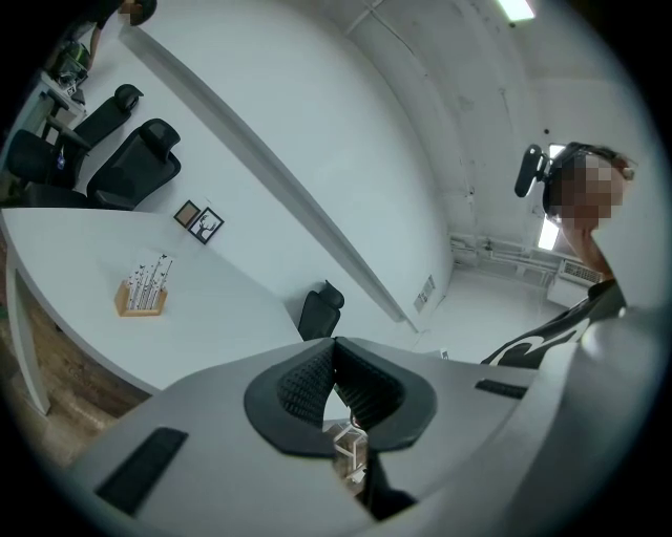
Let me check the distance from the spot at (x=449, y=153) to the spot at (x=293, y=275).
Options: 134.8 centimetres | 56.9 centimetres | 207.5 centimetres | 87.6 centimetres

207.5 centimetres

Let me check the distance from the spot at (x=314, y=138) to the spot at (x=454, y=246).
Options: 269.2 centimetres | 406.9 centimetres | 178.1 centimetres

269.2 centimetres

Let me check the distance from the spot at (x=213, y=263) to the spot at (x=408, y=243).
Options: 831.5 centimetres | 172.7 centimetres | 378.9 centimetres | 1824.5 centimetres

172.7 centimetres

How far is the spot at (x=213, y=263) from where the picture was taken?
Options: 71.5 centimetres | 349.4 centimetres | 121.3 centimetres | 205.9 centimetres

71.5 centimetres

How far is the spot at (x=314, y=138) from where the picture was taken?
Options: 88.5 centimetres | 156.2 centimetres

88.5 centimetres

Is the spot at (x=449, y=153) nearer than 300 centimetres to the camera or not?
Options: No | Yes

Yes

